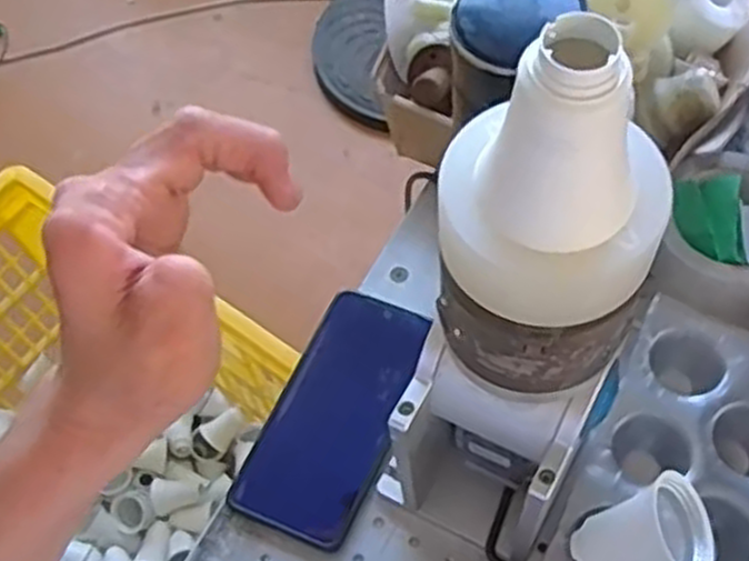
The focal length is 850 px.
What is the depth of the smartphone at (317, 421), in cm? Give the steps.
Edge pixels: (398, 307), (277, 530)
Actual span across the line of sight ≈ 15.9 cm
Span in the image = √((398 − 277)² + (530 − 307)²) = 254 px
Distance from the camera = focal length × actual span / span in the image = 850 × 15.9 / 254 = 53.2 cm
